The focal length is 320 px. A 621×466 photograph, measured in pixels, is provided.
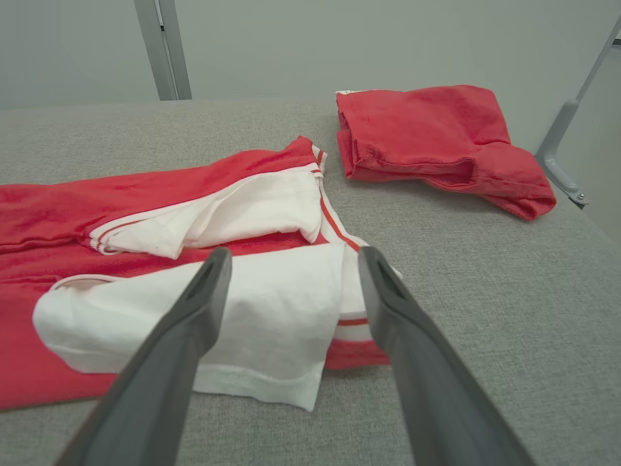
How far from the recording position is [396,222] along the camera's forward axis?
0.233m

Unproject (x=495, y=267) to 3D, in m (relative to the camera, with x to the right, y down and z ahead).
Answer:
(0.118, 0.022, 0.214)

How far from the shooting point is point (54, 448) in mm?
123

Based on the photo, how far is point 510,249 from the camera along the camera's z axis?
22.7 cm

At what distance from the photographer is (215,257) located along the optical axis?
0.100 metres

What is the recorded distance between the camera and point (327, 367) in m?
0.159

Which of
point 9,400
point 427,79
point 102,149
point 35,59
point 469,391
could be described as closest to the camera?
point 469,391

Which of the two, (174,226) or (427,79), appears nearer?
(174,226)

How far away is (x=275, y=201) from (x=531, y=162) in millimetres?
200

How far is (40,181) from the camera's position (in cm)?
23.0

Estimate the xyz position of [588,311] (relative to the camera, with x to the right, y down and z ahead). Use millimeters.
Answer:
(165, 47, 198)

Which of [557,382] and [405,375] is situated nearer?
[405,375]

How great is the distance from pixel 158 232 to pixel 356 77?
62.1 centimetres

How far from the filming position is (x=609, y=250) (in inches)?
9.43

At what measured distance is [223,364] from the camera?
0.135 meters

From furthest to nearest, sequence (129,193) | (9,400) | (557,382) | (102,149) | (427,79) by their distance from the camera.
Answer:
(427,79) → (102,149) → (129,193) → (557,382) → (9,400)

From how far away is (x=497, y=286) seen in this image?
0.203m

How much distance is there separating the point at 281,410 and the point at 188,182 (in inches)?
6.26

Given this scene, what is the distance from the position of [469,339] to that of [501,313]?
30mm

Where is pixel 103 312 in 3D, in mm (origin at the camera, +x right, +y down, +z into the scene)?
(-84, 33, 121)

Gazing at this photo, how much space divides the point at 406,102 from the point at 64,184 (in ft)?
0.911

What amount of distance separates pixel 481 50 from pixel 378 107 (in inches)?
22.34
